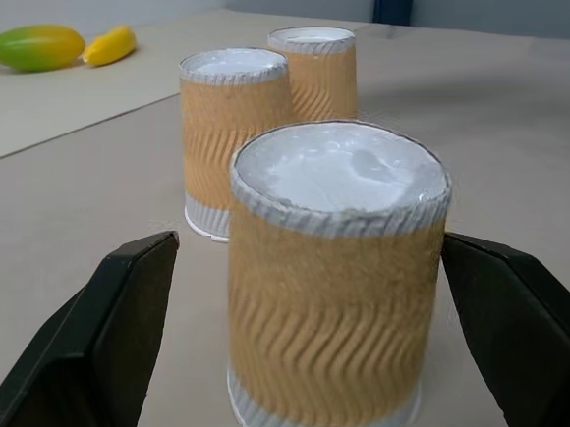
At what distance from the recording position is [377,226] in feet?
0.281

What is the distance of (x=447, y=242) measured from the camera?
0.100 m

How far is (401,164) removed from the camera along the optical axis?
0.340 ft

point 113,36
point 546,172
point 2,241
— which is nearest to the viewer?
point 2,241

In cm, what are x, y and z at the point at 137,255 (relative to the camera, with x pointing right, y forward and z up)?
(-3.0, 7.6, -0.8)

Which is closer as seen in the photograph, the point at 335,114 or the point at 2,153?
the point at 335,114

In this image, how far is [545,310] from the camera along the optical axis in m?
0.065

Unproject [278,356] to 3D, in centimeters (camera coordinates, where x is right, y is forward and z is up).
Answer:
(-0.2, 10.5, -3.9)

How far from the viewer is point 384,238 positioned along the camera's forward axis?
0.087 m

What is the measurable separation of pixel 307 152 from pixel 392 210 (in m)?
0.035

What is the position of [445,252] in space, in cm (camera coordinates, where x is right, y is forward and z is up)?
(4.2, 10.1, -1.0)

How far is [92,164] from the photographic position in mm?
300

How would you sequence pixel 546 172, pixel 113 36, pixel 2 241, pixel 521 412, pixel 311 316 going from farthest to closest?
pixel 113 36 → pixel 546 172 → pixel 2 241 → pixel 311 316 → pixel 521 412

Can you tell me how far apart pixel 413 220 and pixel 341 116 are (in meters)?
0.176

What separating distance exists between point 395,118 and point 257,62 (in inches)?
8.04

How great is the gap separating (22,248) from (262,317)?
0.179 meters

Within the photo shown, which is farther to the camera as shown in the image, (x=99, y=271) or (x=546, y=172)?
(x=546, y=172)

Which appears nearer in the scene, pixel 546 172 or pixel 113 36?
pixel 546 172

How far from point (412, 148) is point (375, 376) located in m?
0.063

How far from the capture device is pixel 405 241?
8.9cm

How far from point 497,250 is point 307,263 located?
40 millimetres

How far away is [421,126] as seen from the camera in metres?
0.347

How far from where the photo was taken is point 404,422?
0.402ft
